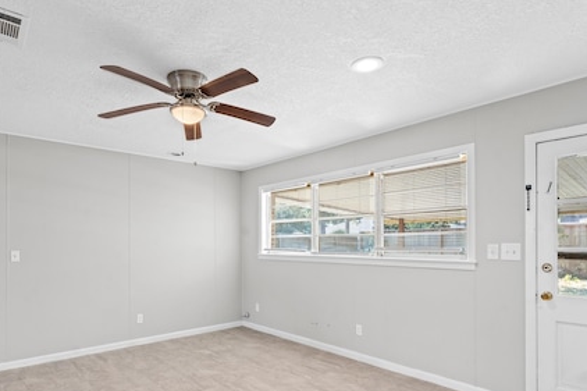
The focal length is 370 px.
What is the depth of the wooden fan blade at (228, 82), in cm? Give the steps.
Edges: (200, 92), (253, 74)
Real size ≈ 33.3 cm
Apparent size = sqrt((253 - 200)^2 + (92 - 74)^2) = 56 px
Distance = focal length * real size / apparent size = 370 * 33.3 / 56 = 220.0 cm
